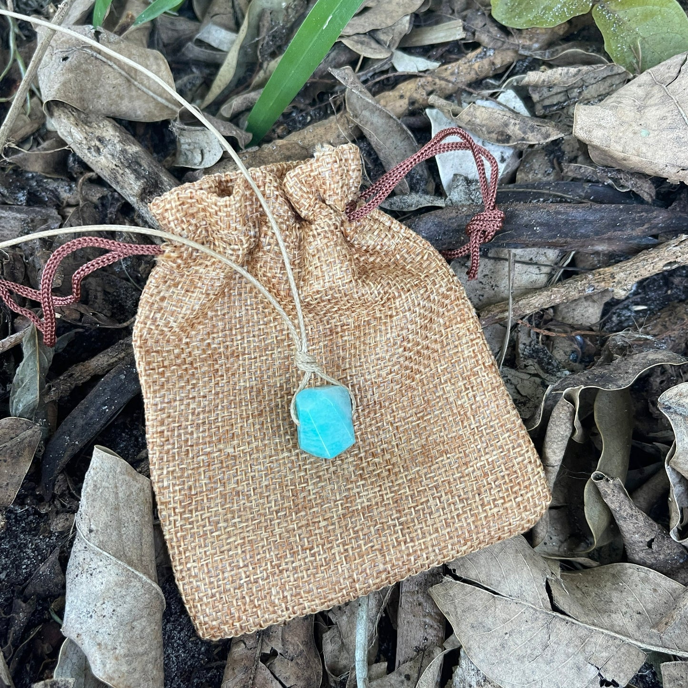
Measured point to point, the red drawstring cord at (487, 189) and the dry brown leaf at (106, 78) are 0.112 m apart.
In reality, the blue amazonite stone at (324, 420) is 0.018 m wide.
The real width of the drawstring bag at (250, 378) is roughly 0.094 m.
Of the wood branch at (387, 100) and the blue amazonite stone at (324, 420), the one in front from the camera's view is the blue amazonite stone.
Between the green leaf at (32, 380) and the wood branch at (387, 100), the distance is 0.135 m.
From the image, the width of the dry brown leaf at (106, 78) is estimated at 0.023 m.
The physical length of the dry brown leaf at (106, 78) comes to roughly 0.040 m.
